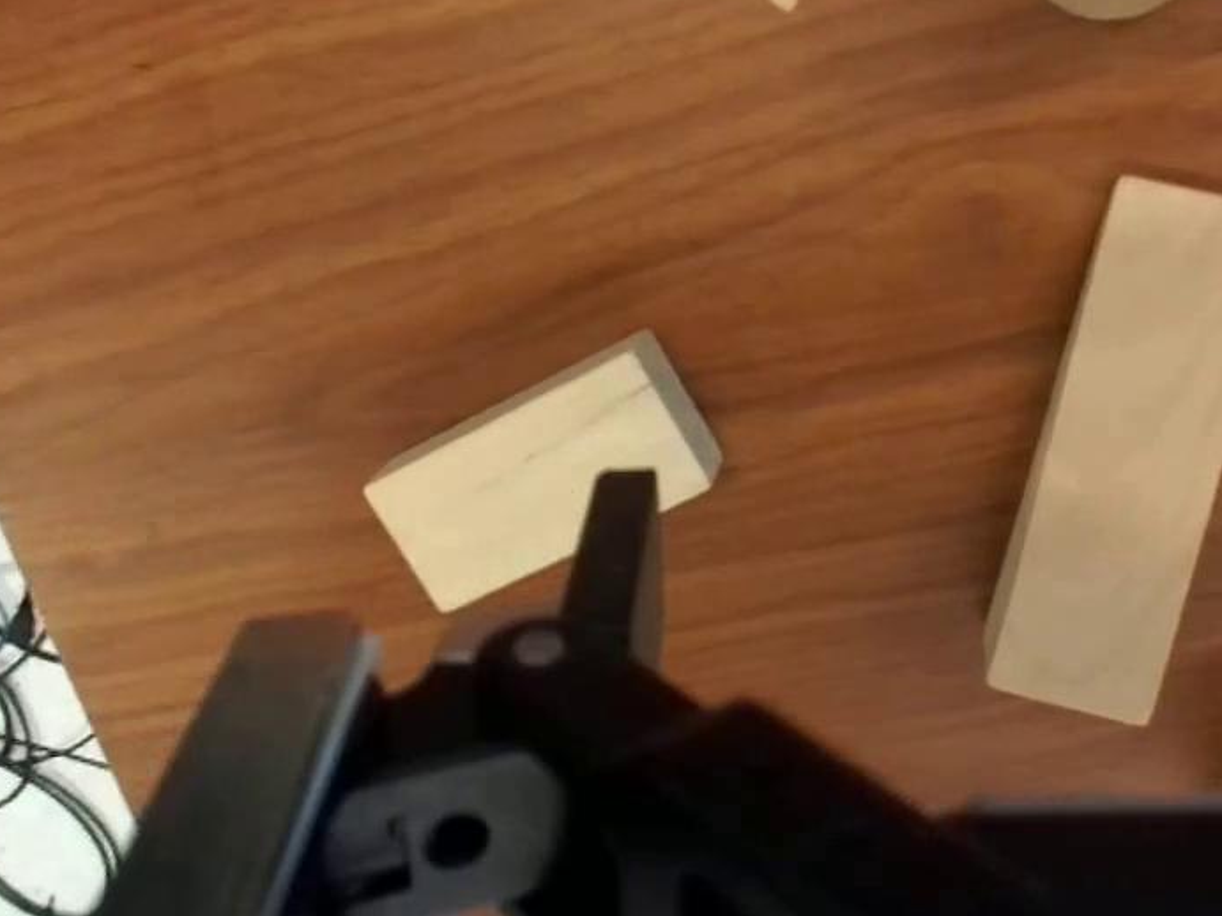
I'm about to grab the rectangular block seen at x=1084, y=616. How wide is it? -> 1.3 in
